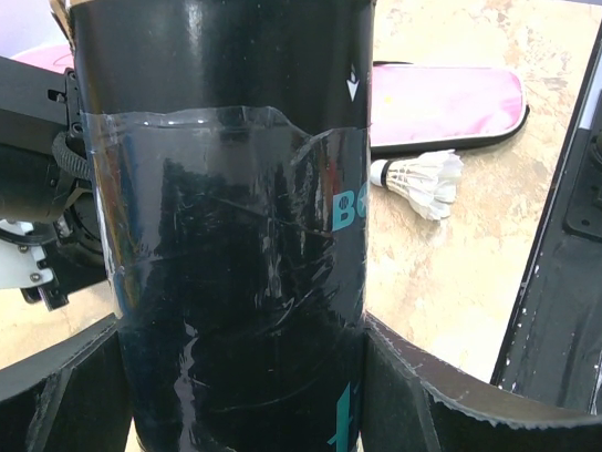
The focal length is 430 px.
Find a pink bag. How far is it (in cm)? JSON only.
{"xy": [427, 109], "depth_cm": 45.5}
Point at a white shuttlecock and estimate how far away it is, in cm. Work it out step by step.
Position in the image: (425, 178)
Edges: (415, 158), (421, 214)
Apparent size = sqrt((421 - 415)^2 + (214 - 158)^2) = 56 px
Actual size ≈ 5.3 cm
Distance = focal length * actual size / apparent size = 430 * 5.3 / 56 = 40.7 cm
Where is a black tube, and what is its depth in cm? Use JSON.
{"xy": [226, 105], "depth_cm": 7.4}
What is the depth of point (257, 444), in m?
0.096
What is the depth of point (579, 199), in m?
0.393
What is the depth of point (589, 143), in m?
0.421
